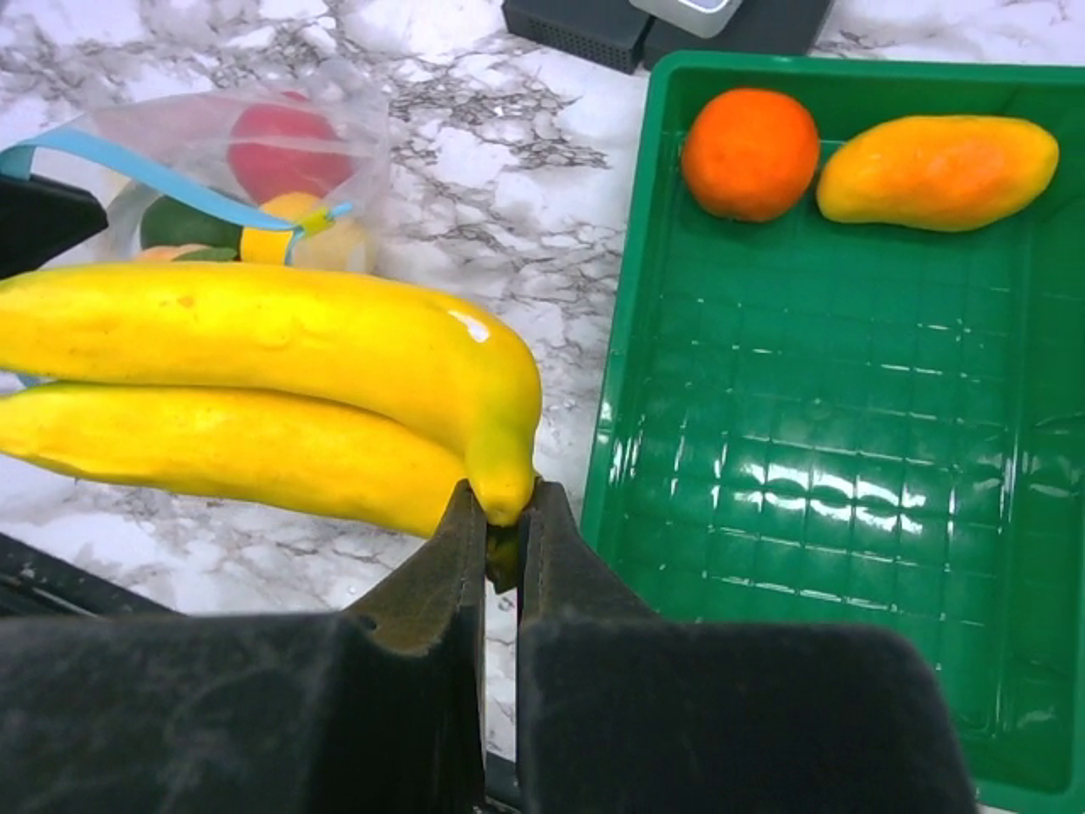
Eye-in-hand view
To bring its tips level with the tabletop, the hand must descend 265 millimetres.
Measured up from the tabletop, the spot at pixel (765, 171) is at 66 millimetres.
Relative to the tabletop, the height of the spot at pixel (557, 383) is 0 millimetres.
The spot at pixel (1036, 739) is 36 millimetres above the tabletop.
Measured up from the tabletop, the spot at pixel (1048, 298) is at 24 millimetres.
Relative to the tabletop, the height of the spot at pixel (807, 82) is 54 millimetres.
